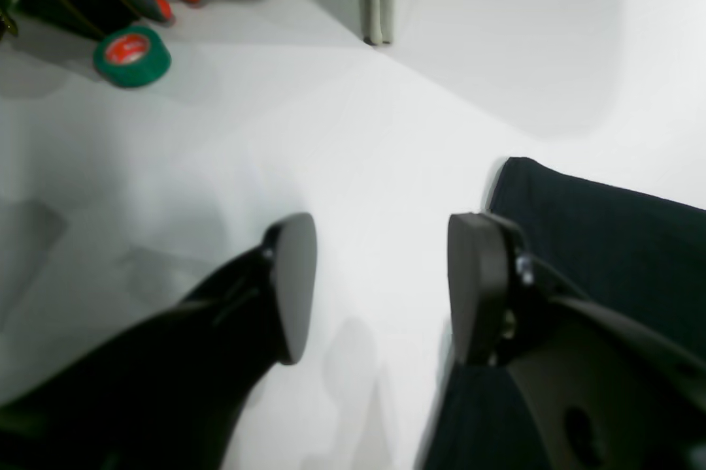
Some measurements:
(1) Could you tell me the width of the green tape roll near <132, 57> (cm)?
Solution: Somewhere near 5.8 centimetres.
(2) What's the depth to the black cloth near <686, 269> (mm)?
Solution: I'd say 206 millimetres.
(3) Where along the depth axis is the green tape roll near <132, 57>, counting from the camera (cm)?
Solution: Roughly 29.8 centimetres from the viewpoint.
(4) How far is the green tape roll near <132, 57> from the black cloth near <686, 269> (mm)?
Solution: That's roughly 438 millimetres.
